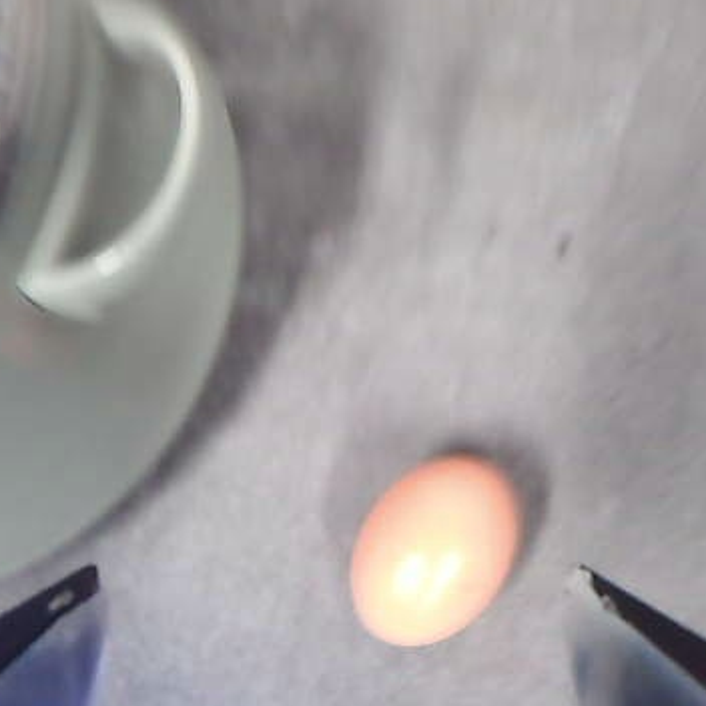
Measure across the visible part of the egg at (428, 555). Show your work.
True span: about 6.0 cm
Endpoints: (362, 622), (507, 478)
Apparent span = sqrt((507 - 362)^2 + (622 - 478)^2) = 204 px
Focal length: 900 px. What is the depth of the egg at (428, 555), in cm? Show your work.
Distance = focal length * true span / apparent span = 900 * 6.0 / 204 = 26.5 cm
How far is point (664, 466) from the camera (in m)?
0.27
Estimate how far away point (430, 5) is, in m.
0.32
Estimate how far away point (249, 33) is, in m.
0.34
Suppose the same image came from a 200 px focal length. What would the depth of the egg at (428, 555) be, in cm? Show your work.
Distance = focal length * true span / apparent span = 200 * 6.0 / 204 = 5.9 cm
